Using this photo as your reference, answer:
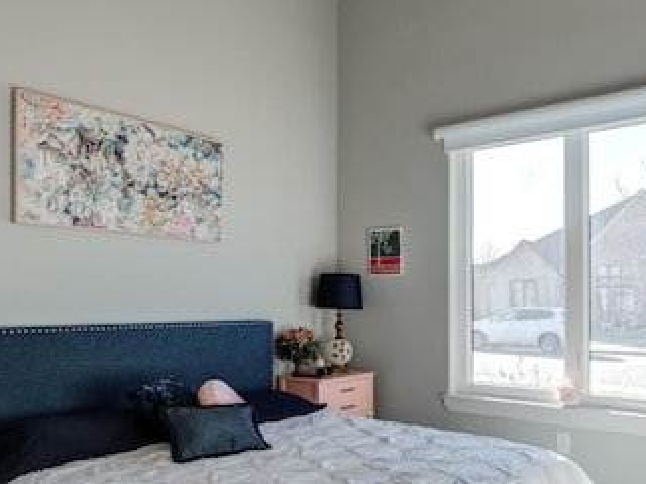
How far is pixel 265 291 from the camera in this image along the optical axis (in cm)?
399

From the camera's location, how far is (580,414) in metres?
3.27

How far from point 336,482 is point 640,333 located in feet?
6.91

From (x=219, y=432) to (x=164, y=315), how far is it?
1.07m

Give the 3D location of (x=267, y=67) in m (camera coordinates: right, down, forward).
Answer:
(-0.37, -1.17, 4.17)

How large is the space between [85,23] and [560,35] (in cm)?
265

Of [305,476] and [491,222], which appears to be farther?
[491,222]

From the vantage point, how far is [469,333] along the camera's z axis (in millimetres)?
3900

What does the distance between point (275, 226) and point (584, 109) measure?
205cm

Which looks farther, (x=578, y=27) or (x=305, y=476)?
(x=578, y=27)

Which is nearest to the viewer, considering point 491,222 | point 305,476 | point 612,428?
point 305,476

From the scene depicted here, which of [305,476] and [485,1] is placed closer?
[305,476]

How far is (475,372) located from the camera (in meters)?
3.86

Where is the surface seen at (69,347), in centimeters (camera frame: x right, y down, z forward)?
(-122, 52, 286)

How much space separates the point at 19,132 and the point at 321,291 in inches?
82.3

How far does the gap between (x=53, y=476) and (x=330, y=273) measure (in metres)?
2.60

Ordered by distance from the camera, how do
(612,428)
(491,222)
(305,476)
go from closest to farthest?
(305,476) → (612,428) → (491,222)

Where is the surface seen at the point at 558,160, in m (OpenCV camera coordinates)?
(1.44, -0.49, 3.62)

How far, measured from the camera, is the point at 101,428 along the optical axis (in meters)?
2.52

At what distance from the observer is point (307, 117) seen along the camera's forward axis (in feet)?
14.6

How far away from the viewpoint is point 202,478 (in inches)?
83.6

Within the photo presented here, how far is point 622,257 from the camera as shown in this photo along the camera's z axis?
3311mm

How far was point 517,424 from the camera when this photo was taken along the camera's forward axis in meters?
3.52
